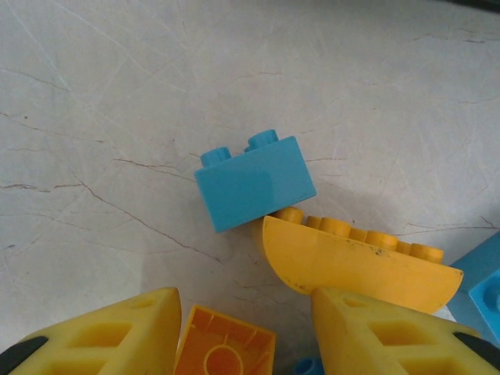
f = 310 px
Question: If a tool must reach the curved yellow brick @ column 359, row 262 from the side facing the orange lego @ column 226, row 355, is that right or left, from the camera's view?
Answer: left

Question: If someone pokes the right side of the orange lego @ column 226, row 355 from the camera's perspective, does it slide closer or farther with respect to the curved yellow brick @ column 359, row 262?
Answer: farther

